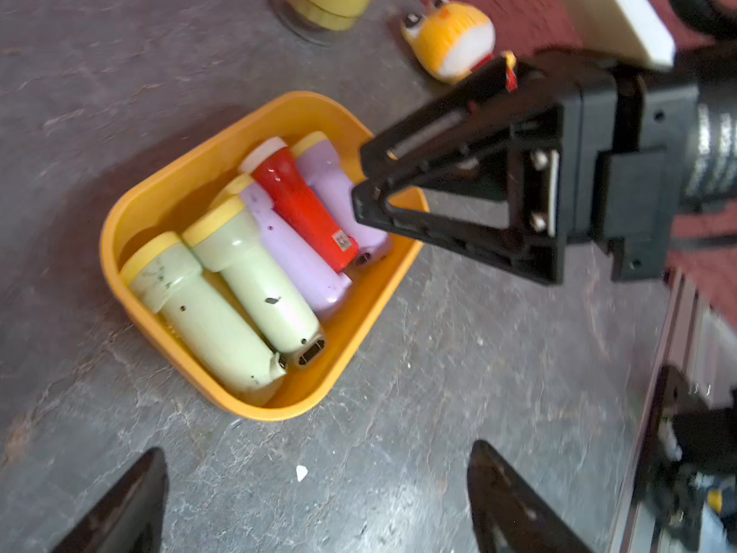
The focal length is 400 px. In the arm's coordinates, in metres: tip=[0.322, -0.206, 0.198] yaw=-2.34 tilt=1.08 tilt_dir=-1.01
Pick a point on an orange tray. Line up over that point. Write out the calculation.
Orange tray: at (166, 201)
Where the gripper would land: (196, 487)
Gap right in the image: about -0.051 m
Gap up in the image: about 0.156 m
Image right, in the arm's axes = (cos(yaw), sin(yaw)) = (cos(-2.34), sin(-2.34)) = (-0.696, -0.718)
Image up, in the arm's axes = (-sin(yaw), cos(yaw)) = (0.718, -0.696)
Move = gap right * image right + gap up * image up = -0.051 * (-0.696, -0.718) + 0.156 * (0.718, -0.696) = (0.148, -0.072) m
Target = tip + move = (0.322, -0.206) + (0.148, -0.072) = (0.470, -0.278) m
Length of the move = sqrt(0.148^2 + (-0.072)^2) = 0.165 m
Lined up to begin with (within 0.02 m)? 0.165 >= 0.02, so no
